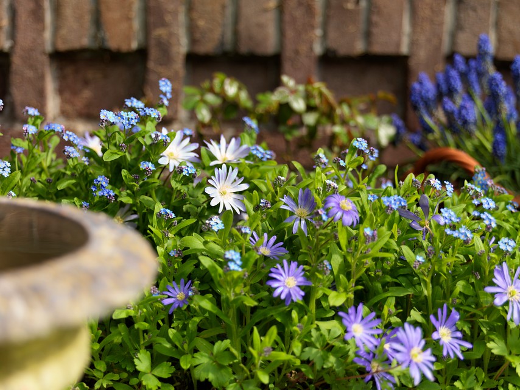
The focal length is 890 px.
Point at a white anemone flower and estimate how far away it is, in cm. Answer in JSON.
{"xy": [226, 189], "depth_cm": 71.7}
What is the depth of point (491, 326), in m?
0.677
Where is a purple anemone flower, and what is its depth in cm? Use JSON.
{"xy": [413, 353], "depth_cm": 60.3}
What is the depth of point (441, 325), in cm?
64.8
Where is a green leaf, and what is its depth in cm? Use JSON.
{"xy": [211, 308], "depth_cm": 62.9}
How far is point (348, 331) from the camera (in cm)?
62.5
